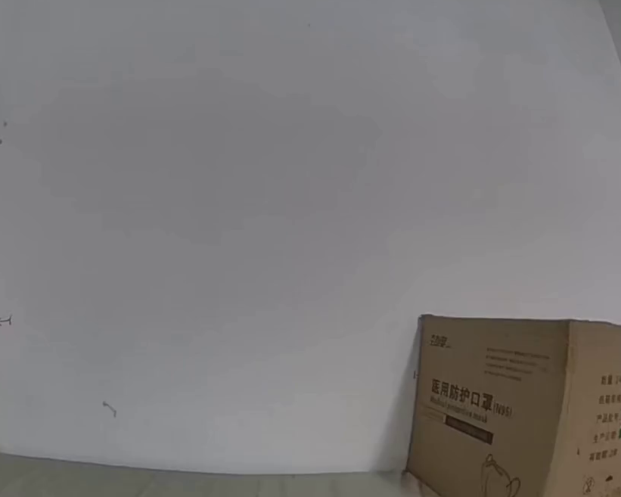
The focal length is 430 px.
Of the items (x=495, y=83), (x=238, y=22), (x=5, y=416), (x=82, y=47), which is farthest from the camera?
(x=495, y=83)

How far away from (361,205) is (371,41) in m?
0.622

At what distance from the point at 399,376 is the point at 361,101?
0.889m

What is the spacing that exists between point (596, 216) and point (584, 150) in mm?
297

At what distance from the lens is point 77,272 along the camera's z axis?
105.8 centimetres

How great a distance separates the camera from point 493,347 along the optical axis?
3.215 feet

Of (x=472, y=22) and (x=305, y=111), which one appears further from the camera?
(x=472, y=22)

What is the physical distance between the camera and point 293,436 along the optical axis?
117.0 cm

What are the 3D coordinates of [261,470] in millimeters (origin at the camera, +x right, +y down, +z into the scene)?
(-124, 642, 1127)

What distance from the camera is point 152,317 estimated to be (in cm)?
110.3

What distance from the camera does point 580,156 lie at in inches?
67.55

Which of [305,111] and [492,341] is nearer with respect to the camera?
[492,341]

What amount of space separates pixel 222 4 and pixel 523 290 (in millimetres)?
1453

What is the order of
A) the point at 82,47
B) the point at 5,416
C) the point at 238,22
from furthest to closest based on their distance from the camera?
the point at 238,22, the point at 82,47, the point at 5,416

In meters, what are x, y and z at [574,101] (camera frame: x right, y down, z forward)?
(1.273, -0.710, 1.769)

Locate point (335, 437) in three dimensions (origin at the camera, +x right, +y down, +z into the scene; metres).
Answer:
(0.091, 0.560, 1.208)

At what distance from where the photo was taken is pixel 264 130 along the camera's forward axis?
127.8cm

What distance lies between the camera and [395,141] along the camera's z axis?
4.624 feet

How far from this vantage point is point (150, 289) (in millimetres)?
1113

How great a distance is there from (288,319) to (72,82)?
98.3 cm

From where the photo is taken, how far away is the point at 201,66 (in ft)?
4.109

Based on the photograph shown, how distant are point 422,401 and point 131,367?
0.872 metres

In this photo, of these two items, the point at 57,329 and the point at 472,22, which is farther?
the point at 472,22
